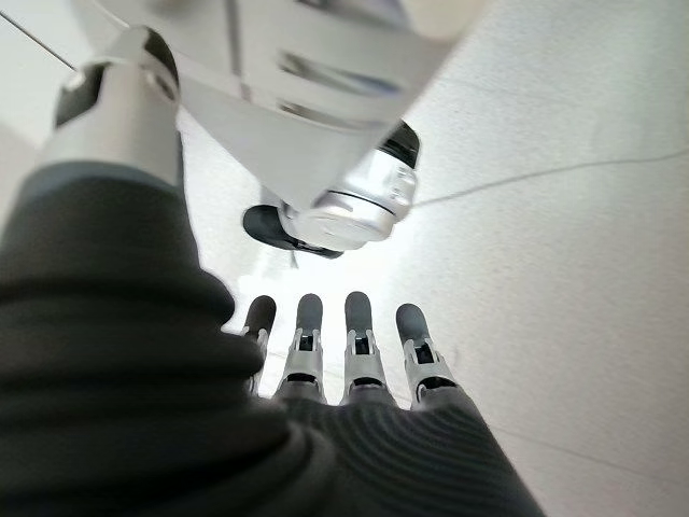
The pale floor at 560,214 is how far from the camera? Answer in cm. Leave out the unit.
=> 61.5
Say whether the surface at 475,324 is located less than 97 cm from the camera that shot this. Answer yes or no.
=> yes
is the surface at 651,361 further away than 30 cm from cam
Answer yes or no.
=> yes
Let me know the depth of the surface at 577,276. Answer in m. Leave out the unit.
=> 0.616
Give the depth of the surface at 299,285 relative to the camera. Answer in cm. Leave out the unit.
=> 55.4
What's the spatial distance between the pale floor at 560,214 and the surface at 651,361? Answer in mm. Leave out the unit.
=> 317
